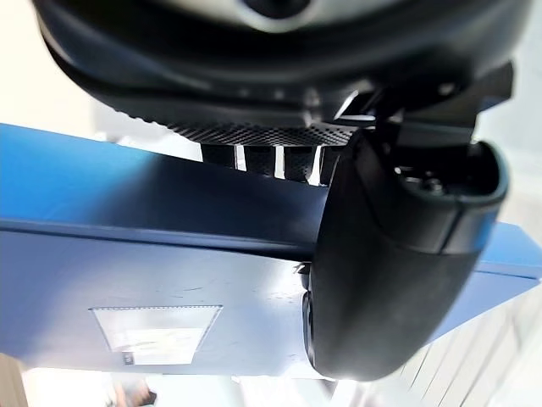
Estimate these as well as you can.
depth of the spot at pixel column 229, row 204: 8.8 centimetres
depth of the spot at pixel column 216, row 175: 9.5 centimetres
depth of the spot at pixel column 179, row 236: 8.0 centimetres
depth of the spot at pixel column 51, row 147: 8.3 centimetres
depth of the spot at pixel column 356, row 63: 4.8 centimetres
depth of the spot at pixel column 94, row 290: 10.3 centimetres
